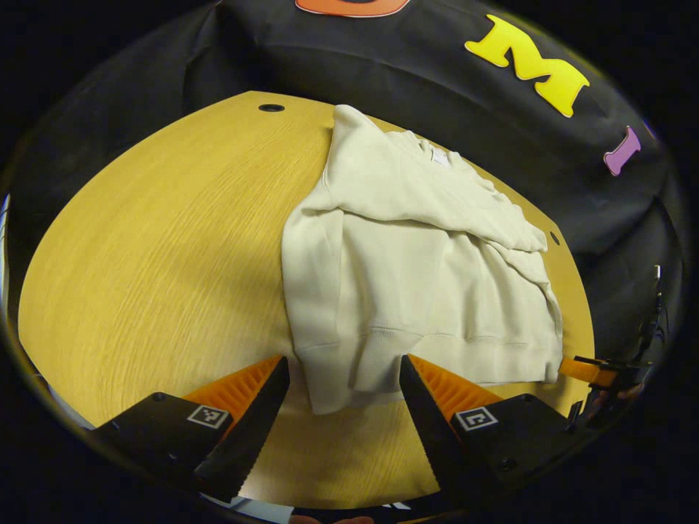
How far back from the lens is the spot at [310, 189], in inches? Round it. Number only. 9
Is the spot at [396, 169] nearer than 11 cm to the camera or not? no
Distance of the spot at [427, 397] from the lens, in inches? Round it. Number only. 4
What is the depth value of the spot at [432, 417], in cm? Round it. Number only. 8
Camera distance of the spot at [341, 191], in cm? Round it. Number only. 20
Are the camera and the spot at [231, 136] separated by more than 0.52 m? no
